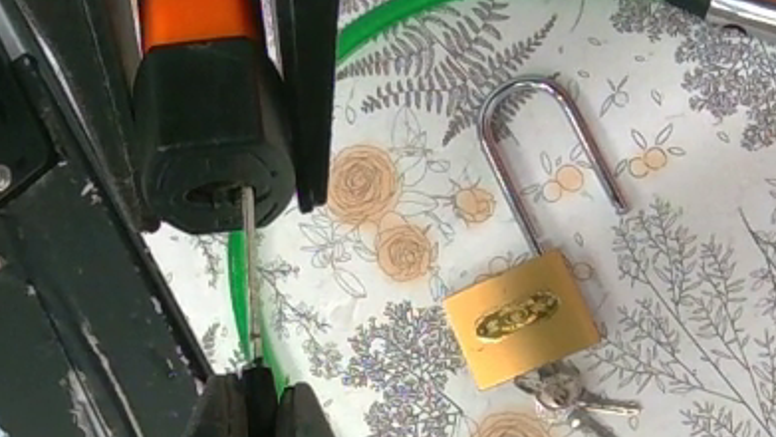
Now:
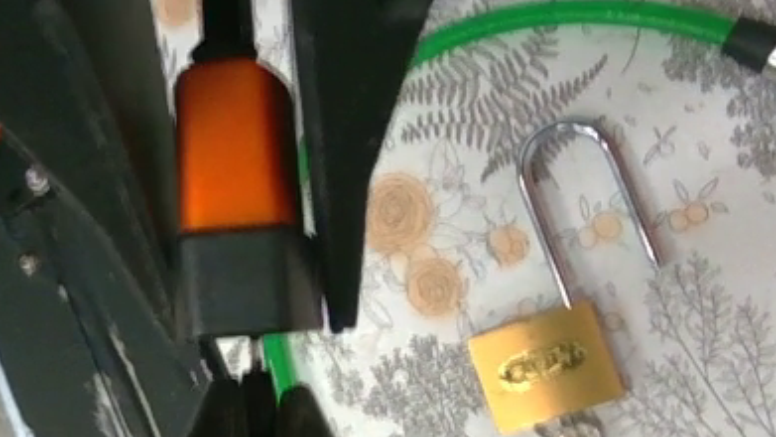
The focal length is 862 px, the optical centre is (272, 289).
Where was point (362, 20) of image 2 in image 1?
moved
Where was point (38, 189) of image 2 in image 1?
[1, 191]
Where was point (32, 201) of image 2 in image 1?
out of view
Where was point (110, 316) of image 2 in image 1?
[81, 311]
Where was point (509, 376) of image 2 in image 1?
[485, 332]
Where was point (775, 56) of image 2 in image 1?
out of view
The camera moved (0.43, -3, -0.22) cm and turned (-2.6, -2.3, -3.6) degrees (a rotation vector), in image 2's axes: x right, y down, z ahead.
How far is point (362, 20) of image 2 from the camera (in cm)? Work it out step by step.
Same point in image 1: it moved, so can't triangulate
Depth by eye ≈ 9.9 cm
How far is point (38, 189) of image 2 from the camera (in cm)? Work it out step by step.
Same point in image 1: (1, 191)
Lens distortion: small
With the camera's turn undone = (1, 191) rotated by (2.6, 2.3, 3.6) degrees = (45, 137)
Disparity in y = 137 - 189 = -52 px
Pixels from centre = 137 - 289 = -152 px
Depth = (focal length × move down - pixels from centre × move ahead) / disparity = (862 × (-3) - (-152) × (-0.22)) / (-52) = (-2586 - 33.44) / (-52) = -2619.44 / (-52) = 50.4 cm
